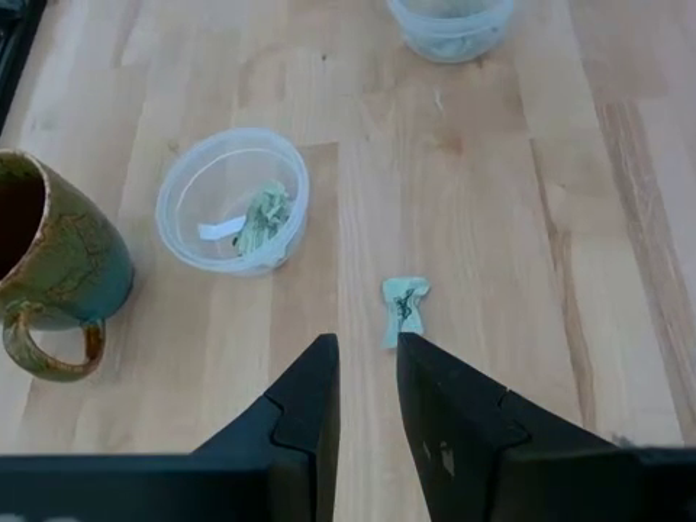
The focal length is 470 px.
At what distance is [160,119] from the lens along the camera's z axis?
0.419 meters

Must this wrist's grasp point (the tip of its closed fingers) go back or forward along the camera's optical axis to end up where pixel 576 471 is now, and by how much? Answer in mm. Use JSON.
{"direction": "back", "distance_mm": 65}

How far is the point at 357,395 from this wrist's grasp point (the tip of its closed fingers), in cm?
19.6

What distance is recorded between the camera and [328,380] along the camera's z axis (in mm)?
80

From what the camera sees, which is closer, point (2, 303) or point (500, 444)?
point (500, 444)

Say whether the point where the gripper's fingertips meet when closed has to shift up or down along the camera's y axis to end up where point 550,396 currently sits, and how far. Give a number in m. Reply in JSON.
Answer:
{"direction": "down", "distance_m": 0.059}

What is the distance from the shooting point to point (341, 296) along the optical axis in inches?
12.72

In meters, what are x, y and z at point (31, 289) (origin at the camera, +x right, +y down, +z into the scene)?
(-0.179, 0.016, 0.252)

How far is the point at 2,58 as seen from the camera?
46.8 cm

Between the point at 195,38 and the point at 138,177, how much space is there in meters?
0.162

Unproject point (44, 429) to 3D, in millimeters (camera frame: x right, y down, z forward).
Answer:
(-217, 121, 318)

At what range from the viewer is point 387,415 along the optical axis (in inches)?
11.35

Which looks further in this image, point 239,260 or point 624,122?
point 624,122

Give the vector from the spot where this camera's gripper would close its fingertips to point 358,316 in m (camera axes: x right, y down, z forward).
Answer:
(0.003, 0.017, 0.205)

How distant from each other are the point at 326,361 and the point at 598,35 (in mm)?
399

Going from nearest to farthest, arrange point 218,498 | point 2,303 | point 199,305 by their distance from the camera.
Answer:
point 218,498, point 2,303, point 199,305

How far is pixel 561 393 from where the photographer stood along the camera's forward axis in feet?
0.914

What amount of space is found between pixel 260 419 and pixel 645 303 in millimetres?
296

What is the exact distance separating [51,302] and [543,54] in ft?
1.294

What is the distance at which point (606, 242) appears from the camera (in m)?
0.309

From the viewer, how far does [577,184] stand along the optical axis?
328mm

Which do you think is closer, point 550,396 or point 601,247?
point 550,396

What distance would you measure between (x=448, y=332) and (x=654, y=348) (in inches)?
4.58

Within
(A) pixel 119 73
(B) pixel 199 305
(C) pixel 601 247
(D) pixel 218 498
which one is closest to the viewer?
(D) pixel 218 498

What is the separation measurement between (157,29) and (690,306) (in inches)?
20.20

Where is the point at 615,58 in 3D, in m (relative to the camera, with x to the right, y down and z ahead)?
(0.200, -0.152, 0.364)

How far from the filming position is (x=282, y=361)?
1.022ft
